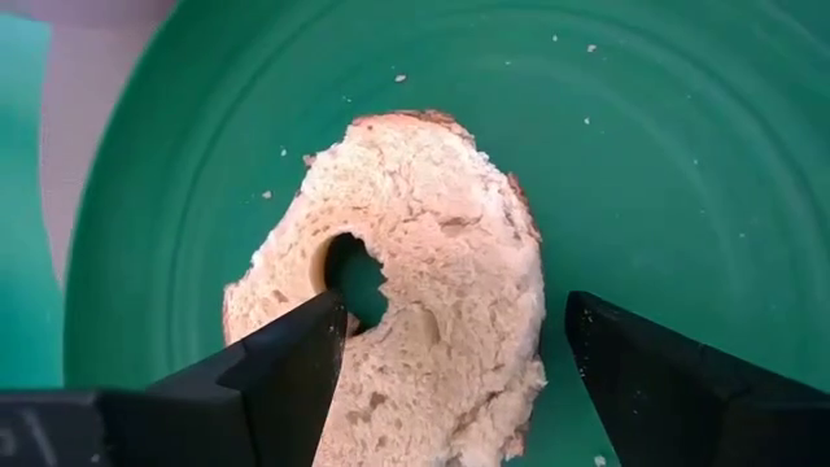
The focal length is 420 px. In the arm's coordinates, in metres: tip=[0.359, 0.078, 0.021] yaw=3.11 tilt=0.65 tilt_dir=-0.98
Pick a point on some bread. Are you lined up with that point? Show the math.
Bread: at (415, 299)
Where the gripper would land if lowered straight down: (461, 309)
Gap right in the image ≈ -0.005 m
Gap up in the image ≈ 0.003 m
Image right, in the arm's axes = (cos(yaw), sin(yaw)) = (cos(3.11), sin(3.11)) = (-1.000, 0.032)
Image up, in the arm's axes = (-sin(yaw), cos(yaw)) = (-0.032, -1.000)
Move = gap right × image right + gap up × image up = -0.005 × (-1.000, 0.032) + 0.003 × (-0.032, -1.000) = (0.005, -0.003) m
Target = tip + move = (0.359, 0.078) + (0.005, -0.003) = (0.364, 0.075) m
Length of the move = √(0.005² + (-0.003)²) = 0.006 m
Lined up (within 0.02 m)? 0.006 < 0.02, so yes
